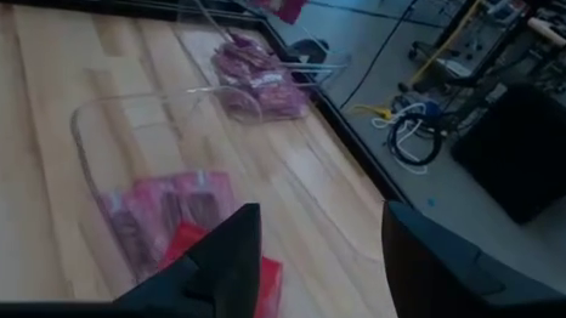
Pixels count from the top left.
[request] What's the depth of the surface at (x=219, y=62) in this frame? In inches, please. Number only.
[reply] 23
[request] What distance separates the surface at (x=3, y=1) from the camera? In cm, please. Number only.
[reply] 49
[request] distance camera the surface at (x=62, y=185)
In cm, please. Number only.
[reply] 35
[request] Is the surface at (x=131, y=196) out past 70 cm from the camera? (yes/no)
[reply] no
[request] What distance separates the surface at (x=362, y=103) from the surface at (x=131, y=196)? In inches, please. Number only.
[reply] 88
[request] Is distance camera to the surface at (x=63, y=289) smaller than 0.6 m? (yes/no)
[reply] yes
